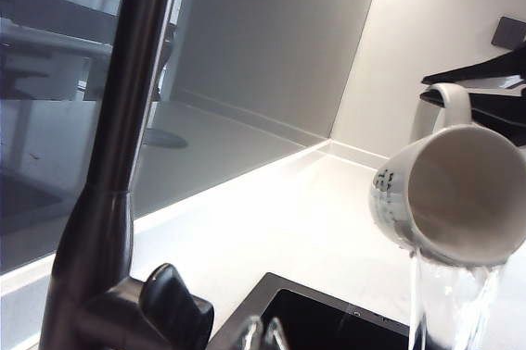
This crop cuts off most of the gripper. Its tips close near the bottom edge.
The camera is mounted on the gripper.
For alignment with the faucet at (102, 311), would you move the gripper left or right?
left

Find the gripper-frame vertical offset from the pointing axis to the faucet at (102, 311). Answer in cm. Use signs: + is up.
-10

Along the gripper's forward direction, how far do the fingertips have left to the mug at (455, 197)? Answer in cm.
19

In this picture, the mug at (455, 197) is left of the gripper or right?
right

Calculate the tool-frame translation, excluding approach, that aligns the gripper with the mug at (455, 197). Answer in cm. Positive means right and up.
(12, -9)

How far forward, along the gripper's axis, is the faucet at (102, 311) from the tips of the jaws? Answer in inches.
4

